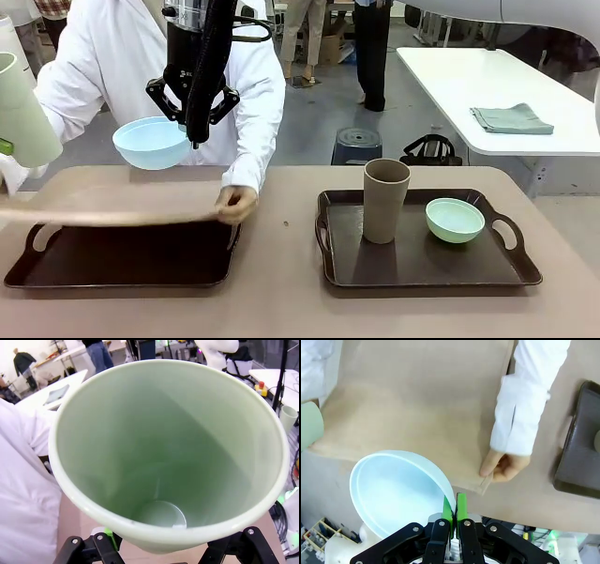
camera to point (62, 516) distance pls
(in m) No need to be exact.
0.4 m, roughly.
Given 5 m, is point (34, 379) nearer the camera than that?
Yes.
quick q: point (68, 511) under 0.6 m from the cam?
Yes.
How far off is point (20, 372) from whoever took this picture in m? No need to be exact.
Somewhere near 2.6 m.
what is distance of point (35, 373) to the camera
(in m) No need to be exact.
2.7 m, roughly.
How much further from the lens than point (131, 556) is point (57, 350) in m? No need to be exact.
Roughly 2.7 m.
